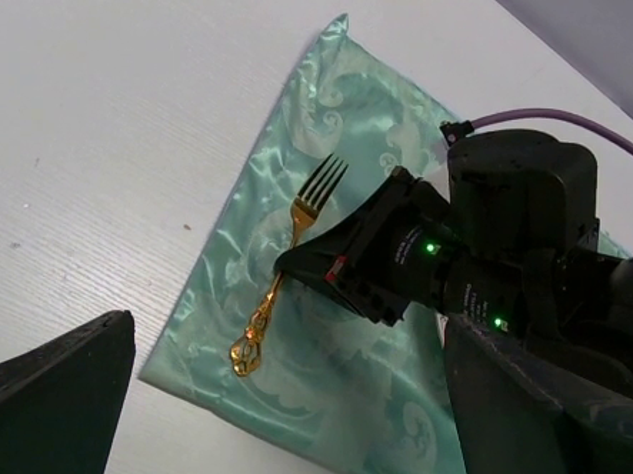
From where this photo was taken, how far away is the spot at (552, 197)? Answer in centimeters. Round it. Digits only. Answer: 27
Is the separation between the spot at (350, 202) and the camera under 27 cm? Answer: No
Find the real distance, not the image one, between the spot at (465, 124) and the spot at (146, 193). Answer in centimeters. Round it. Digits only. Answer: 24
